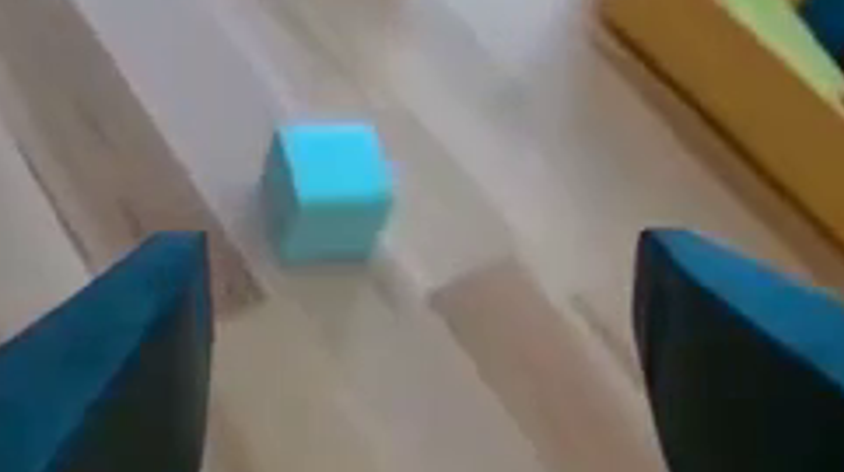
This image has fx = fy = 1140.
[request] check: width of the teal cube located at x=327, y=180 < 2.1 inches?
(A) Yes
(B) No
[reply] A
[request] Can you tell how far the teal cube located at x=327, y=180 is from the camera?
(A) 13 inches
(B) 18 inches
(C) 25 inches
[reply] A
